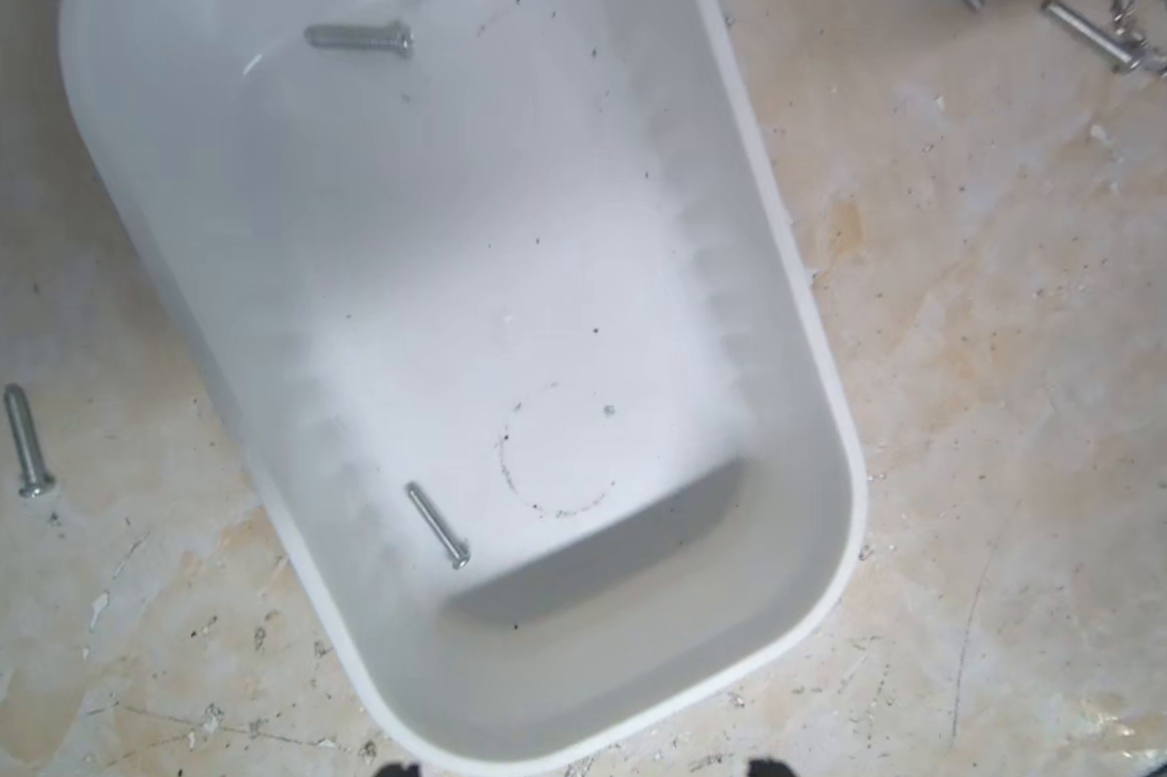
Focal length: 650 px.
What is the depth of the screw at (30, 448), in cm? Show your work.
Physical span ~ 3.5 cm
Opposite edges: (20, 387), (38, 494)
Span in pixels = sqrt((38 - 20)**2 + (494 - 387)**2) = 109 px
Distance = focal length * physical span / span in pixels = 650 * 3.5 / 109 = 20.9 cm
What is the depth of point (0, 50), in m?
0.212
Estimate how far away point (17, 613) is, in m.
0.230
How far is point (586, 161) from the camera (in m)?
0.238
